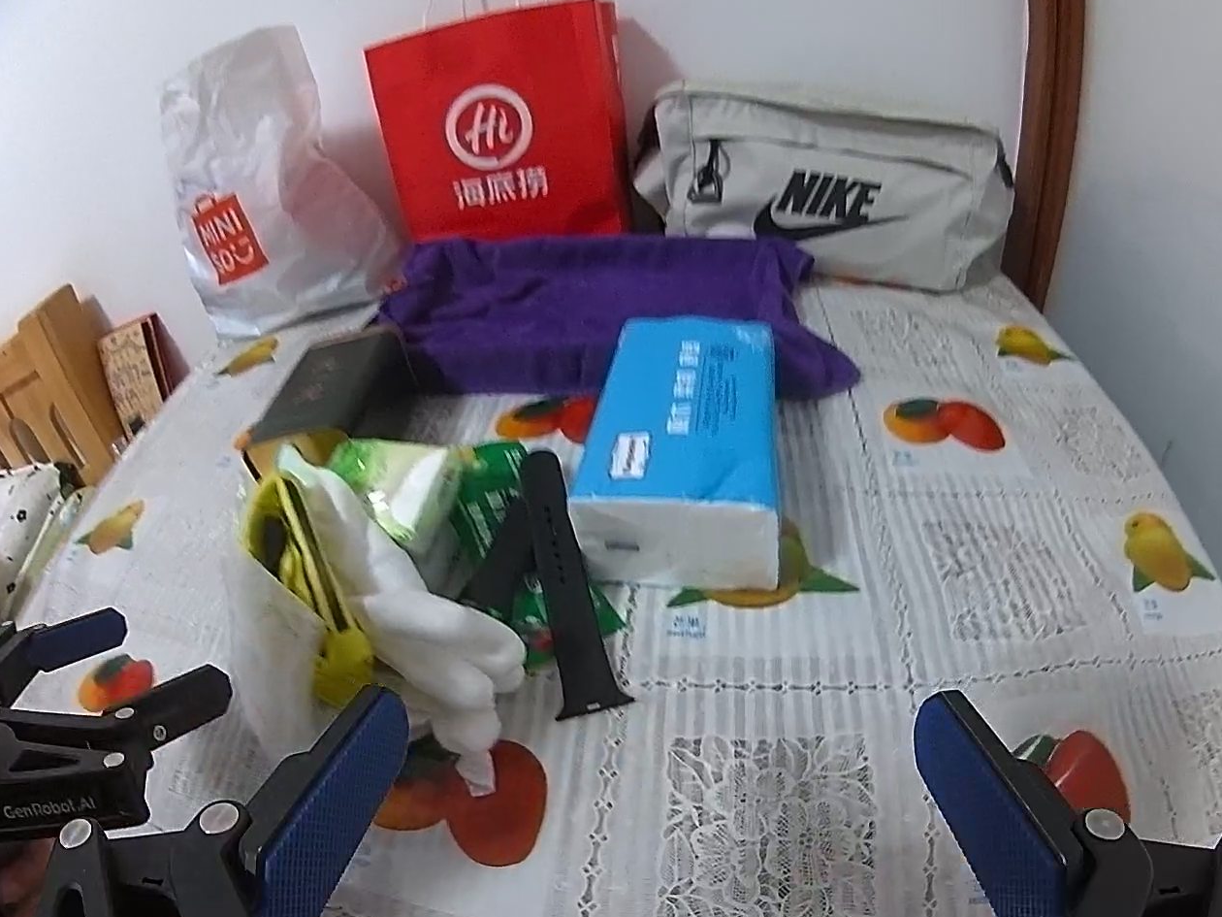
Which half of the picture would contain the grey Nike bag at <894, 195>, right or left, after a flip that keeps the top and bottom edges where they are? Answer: left
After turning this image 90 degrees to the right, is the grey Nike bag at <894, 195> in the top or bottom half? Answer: bottom
